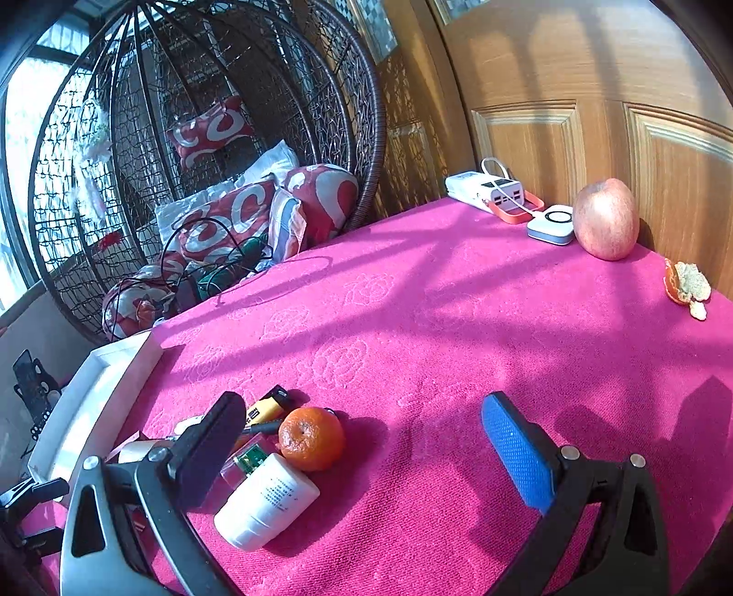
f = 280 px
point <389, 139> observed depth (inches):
28.2
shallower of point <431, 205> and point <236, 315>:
point <236, 315>
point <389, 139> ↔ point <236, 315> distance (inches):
26.1
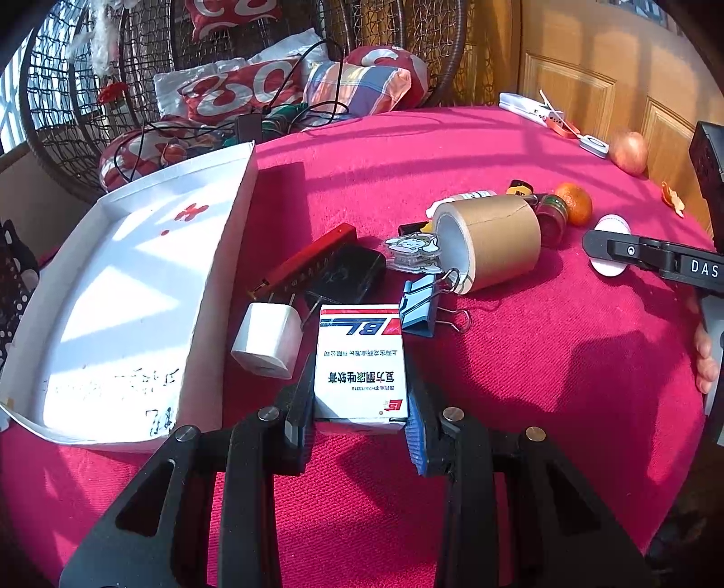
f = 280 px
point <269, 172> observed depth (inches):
11.3
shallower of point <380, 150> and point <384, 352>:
point <384, 352>
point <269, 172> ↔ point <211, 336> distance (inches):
9.2
